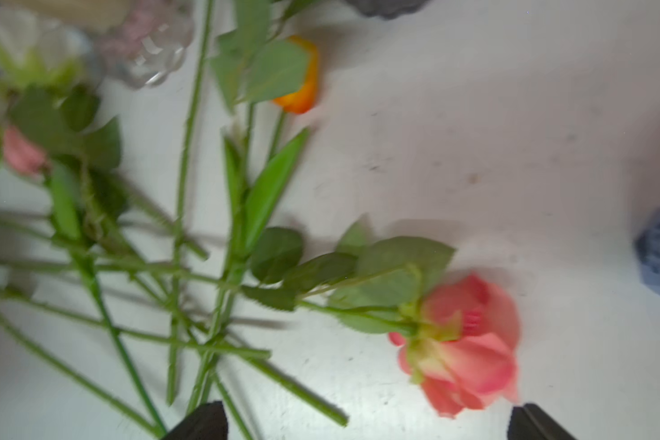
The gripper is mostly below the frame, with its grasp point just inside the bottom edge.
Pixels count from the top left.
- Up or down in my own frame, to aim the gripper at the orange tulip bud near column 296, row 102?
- For pointing at the orange tulip bud near column 296, row 102, the required vertical shift in the gripper's own frame is up.
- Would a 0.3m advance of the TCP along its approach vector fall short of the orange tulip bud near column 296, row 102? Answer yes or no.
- no
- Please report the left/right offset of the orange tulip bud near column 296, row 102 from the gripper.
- The lateral offset of the orange tulip bud near column 296, row 102 from the gripper fingertips is 0.056m to the left.
